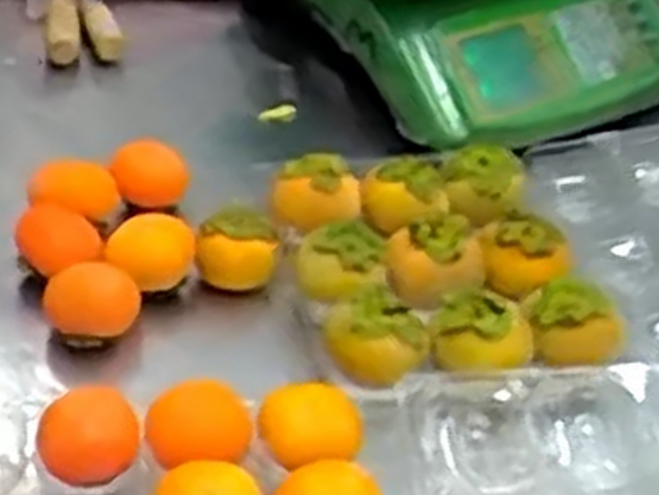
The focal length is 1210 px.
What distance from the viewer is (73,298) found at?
659 millimetres

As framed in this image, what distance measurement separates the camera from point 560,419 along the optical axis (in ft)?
1.957

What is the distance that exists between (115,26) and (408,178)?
29.8 centimetres

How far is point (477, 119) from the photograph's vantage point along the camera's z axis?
2.757ft

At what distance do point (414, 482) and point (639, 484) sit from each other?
0.326 ft

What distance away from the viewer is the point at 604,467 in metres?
0.565

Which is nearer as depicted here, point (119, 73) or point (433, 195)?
point (433, 195)

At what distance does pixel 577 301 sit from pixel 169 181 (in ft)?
0.844

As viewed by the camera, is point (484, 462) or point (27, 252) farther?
point (27, 252)

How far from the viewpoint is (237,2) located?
1043 mm

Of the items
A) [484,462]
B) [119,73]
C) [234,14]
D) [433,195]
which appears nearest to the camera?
[484,462]

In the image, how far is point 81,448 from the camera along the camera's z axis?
1.869ft

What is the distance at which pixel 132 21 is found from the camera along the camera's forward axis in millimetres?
1037

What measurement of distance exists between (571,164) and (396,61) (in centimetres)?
14.1

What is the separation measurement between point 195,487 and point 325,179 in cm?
25.7

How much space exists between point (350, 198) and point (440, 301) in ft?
0.400

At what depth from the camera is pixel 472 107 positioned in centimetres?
84.5

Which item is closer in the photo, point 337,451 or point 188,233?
point 337,451

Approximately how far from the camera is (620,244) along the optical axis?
77.4 cm

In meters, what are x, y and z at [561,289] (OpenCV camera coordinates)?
(0.127, 0.023, 0.688)

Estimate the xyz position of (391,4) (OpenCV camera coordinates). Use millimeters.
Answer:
(42, -170, 860)

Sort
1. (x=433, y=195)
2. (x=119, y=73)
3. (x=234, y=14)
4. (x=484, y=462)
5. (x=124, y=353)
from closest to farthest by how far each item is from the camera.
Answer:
(x=484, y=462) → (x=124, y=353) → (x=433, y=195) → (x=119, y=73) → (x=234, y=14)

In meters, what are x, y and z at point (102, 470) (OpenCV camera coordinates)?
(-0.108, 0.107, 0.570)
